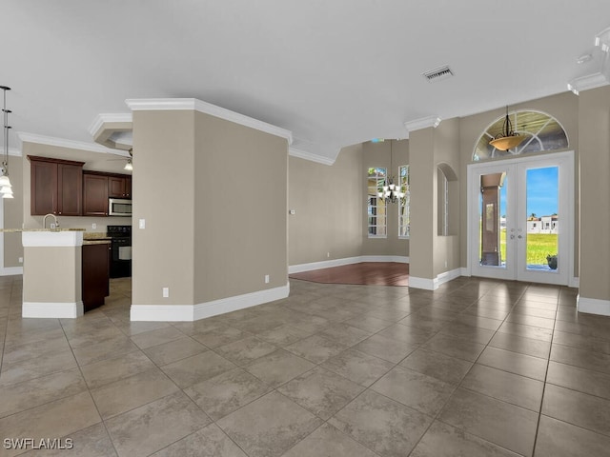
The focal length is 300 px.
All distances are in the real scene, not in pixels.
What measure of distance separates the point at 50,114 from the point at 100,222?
2732mm

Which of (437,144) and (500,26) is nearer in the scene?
(500,26)

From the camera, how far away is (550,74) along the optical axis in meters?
3.69

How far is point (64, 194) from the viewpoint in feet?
20.8

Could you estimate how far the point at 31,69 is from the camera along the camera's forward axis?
3.53m

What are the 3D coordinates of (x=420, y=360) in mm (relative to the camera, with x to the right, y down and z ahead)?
(1033, 1178, 2660)

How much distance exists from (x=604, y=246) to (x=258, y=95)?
16.4 ft

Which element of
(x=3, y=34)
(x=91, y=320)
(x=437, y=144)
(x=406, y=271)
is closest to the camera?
(x=3, y=34)

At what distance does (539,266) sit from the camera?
6008mm

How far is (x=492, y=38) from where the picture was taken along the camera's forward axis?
2.96m

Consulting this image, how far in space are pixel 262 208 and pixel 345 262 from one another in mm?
5012

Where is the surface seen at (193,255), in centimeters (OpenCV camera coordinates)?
(-145, 36, 390)

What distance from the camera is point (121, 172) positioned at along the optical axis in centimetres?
712

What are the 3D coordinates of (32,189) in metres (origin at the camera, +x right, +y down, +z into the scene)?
(-5.56, -0.79, 6.09)

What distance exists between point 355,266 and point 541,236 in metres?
4.46

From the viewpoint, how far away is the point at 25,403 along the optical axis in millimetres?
2027

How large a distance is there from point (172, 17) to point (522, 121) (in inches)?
261

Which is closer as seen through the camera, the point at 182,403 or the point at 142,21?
the point at 182,403

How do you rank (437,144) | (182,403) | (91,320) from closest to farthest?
1. (182,403)
2. (91,320)
3. (437,144)

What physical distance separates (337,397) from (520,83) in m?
4.42

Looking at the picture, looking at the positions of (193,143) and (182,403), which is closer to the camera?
(182,403)

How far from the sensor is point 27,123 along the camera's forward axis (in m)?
5.36

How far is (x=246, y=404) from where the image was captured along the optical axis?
2008 mm
